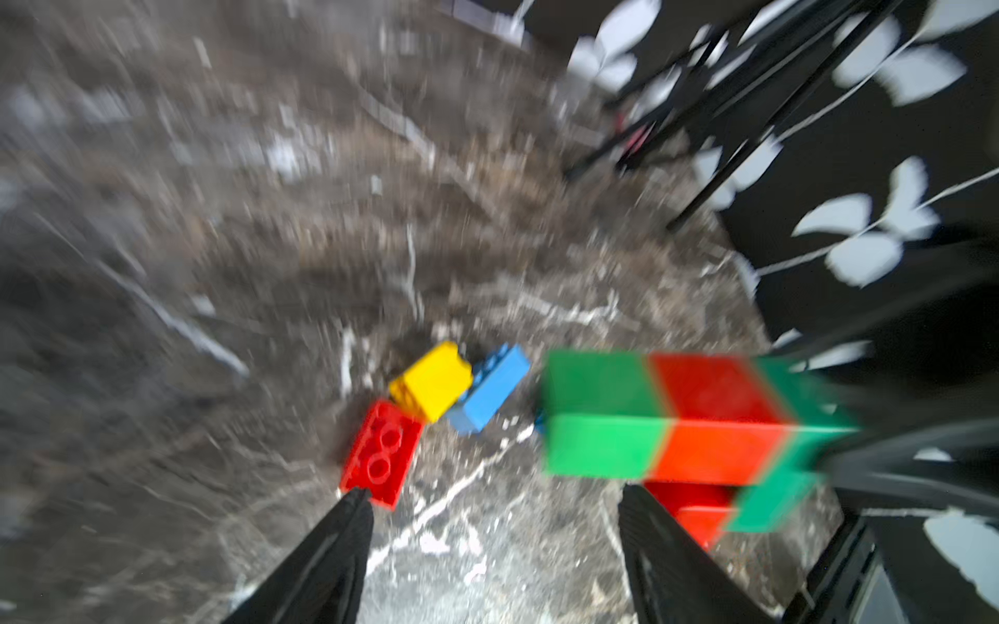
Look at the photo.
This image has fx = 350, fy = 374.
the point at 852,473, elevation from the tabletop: 19 cm
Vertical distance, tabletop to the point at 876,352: 20 cm
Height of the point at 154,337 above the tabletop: 0 cm
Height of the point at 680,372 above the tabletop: 17 cm
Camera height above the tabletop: 24 cm
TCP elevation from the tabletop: 15 cm
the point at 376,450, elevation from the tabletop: 2 cm
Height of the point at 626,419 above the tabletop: 16 cm
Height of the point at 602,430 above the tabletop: 15 cm
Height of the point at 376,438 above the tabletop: 2 cm
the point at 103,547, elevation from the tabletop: 0 cm
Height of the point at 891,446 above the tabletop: 21 cm
